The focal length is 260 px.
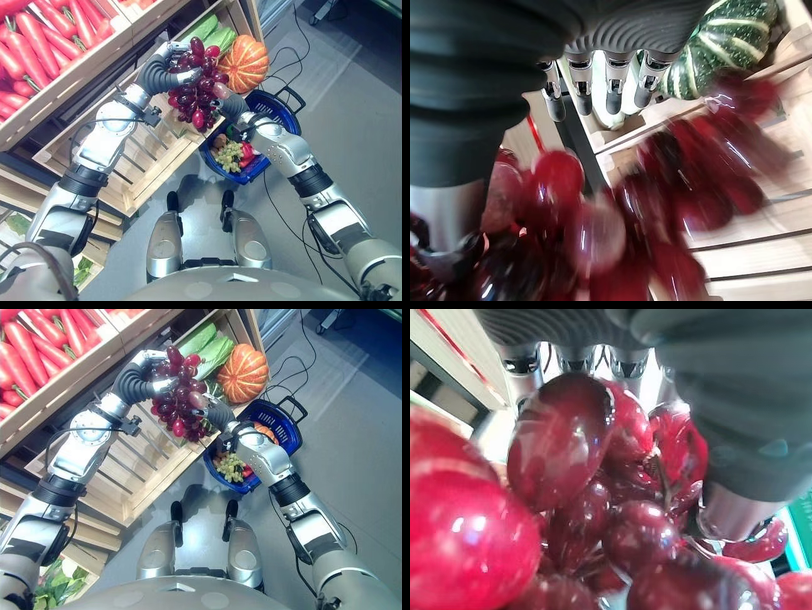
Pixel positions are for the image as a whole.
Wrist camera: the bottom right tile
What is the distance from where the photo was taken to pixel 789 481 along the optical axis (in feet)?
0.227

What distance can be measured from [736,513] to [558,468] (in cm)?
5.7

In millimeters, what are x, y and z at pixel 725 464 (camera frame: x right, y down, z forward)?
(32, 2, 75)

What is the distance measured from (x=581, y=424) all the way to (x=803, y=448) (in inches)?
2.18

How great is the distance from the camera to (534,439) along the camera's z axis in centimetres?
8.0

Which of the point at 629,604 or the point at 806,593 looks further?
the point at 806,593

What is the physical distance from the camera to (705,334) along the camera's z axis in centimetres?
5.7

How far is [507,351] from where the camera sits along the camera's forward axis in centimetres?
9.9

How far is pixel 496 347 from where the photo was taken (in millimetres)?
99

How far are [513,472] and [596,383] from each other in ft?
0.129

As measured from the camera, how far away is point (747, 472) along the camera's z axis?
0.072 meters

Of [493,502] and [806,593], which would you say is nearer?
[493,502]

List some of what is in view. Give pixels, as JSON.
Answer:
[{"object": "grapes", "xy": [556, 441]}]

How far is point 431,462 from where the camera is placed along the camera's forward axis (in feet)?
0.211

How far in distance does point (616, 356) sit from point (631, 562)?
0.312 ft

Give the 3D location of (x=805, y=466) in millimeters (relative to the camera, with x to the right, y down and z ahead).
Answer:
(46, 2, 64)

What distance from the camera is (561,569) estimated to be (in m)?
0.089

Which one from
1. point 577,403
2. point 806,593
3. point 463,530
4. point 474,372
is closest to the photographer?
point 463,530
